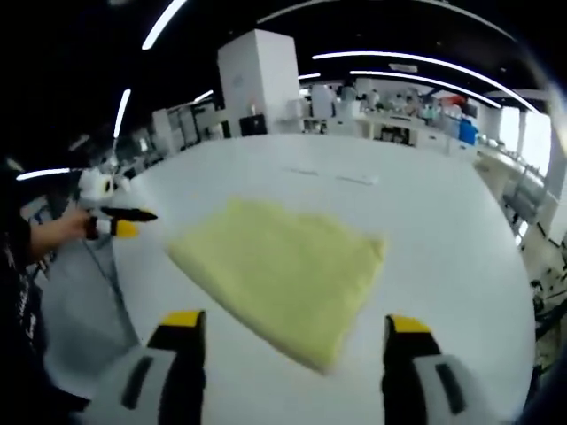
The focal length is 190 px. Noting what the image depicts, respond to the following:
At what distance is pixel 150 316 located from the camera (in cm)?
20.4

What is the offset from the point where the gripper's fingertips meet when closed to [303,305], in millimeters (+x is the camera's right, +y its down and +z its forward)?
(3, 38, 85)

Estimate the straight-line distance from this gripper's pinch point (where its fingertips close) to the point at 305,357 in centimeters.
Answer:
8.5

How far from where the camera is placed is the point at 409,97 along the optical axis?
3.664m

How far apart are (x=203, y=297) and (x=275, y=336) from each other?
121 mm

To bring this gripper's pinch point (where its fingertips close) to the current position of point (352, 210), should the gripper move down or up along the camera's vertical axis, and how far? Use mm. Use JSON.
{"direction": "up", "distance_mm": 92}

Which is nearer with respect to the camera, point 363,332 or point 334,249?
point 363,332

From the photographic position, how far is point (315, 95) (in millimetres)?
1987

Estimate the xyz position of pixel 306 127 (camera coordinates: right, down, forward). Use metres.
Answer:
(0.256, -1.789, 2.971)

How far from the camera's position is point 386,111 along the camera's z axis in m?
3.921

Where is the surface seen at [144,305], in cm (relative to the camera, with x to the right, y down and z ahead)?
(-24.6, 12.8, 22.0)

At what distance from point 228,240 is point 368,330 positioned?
27.3 cm

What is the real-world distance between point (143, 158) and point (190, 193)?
5.259 metres

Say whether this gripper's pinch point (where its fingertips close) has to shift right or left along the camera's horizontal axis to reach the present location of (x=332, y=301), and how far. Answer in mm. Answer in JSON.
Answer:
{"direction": "right", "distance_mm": 38}

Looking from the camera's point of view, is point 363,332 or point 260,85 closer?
point 363,332

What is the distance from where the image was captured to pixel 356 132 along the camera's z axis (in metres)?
2.078

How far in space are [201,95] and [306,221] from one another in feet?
20.976

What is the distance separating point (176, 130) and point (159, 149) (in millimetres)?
800

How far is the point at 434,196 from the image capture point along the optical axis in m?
0.380

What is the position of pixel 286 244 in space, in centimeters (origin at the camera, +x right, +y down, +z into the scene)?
(-0.8, 2.7, 30.2)

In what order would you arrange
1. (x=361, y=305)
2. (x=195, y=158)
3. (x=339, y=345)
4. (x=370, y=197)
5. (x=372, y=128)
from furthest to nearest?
(x=372, y=128), (x=195, y=158), (x=370, y=197), (x=361, y=305), (x=339, y=345)

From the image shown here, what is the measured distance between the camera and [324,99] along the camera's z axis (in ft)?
6.496

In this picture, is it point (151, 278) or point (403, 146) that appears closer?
point (151, 278)

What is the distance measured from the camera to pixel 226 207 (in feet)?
1.404

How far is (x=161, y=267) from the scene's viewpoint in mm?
287

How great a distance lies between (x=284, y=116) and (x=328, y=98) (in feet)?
2.966

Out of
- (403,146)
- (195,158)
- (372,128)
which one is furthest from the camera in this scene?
(372,128)
